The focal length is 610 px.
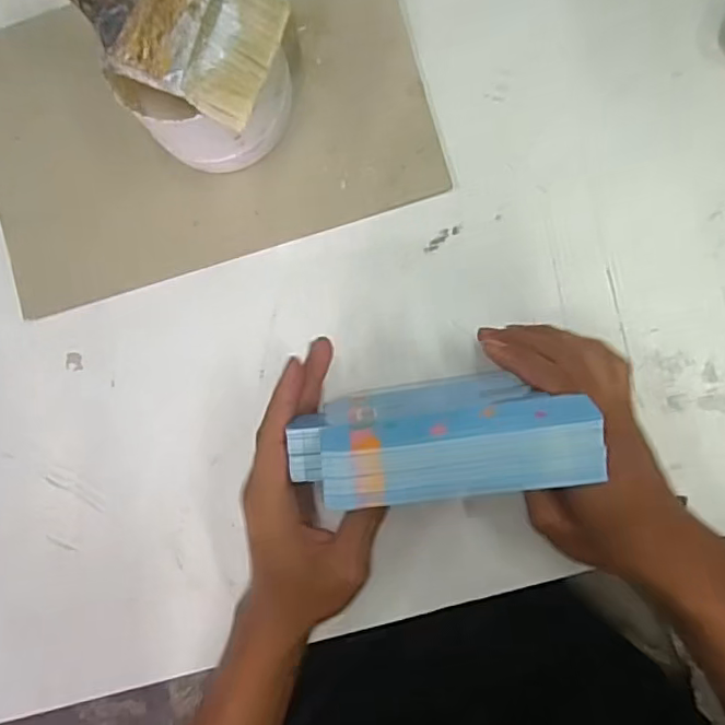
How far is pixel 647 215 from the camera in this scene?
1.340 ft

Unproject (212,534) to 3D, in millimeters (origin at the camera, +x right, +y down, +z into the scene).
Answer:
(-103, 117, 410)

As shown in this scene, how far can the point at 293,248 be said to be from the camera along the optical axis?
1.337 ft

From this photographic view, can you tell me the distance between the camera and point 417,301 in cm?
40.9

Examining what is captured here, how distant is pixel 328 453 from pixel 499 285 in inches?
7.34

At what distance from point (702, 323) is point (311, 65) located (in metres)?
0.305

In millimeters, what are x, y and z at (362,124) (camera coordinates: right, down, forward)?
(-2, -161, 417)

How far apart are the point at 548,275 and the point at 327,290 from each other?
0.472 feet

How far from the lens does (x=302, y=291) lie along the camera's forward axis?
0.410 m

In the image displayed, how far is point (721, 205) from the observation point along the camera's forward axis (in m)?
0.406

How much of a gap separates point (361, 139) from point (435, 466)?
239 mm

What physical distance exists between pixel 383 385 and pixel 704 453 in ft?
0.663

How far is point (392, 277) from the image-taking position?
16.09 inches

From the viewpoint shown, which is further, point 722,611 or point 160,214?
point 160,214

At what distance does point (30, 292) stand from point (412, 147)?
0.285 meters

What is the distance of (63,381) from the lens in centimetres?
42.0

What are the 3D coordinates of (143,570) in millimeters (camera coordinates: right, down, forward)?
(-154, 145, 415)

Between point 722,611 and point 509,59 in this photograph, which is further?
point 509,59

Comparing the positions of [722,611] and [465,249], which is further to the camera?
[465,249]

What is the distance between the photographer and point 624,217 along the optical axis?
1.346 feet

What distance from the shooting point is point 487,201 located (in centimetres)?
41.2
